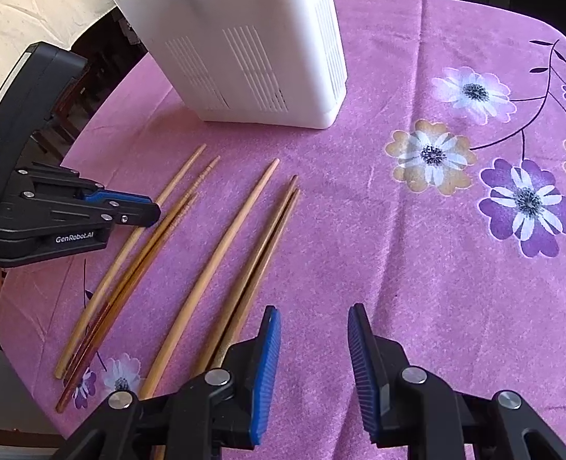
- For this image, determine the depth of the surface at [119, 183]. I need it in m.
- 0.281 m
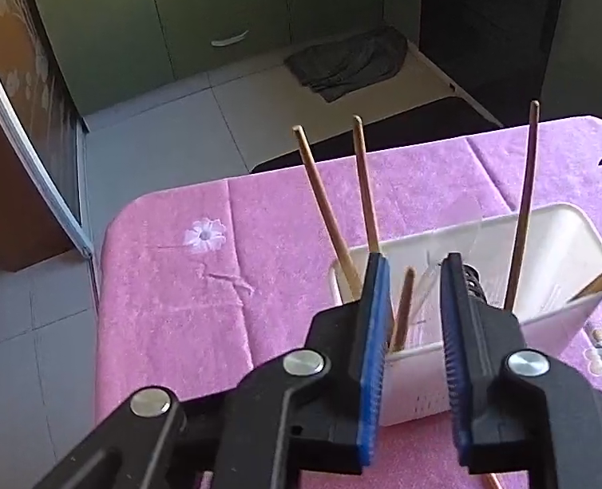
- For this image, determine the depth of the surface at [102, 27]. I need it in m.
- 1.470 m
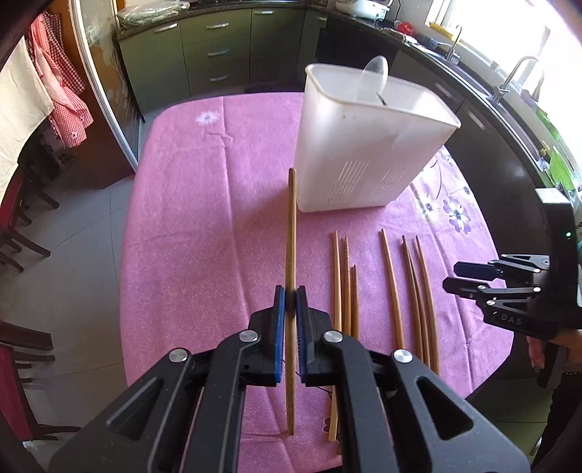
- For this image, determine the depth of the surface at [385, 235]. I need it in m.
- 0.264 m
